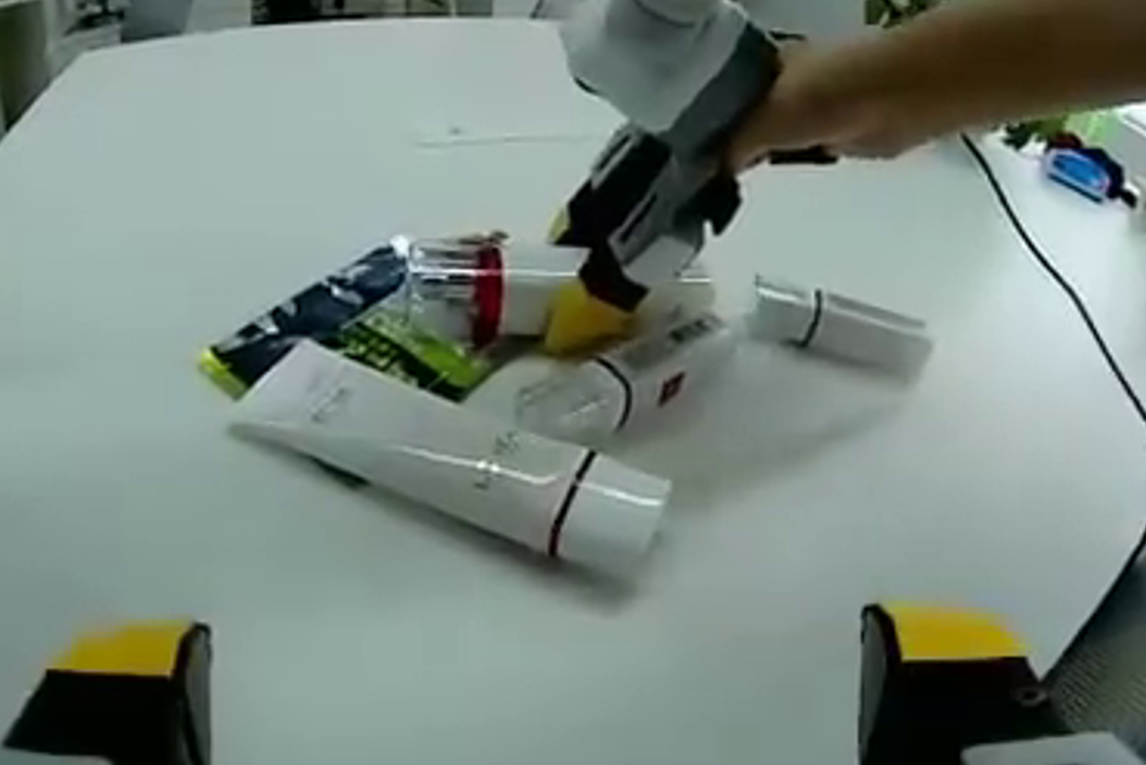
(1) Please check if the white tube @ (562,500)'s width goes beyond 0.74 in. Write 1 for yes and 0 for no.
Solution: 1
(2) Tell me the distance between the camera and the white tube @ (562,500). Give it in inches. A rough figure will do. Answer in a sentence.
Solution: The depth is 9 in.
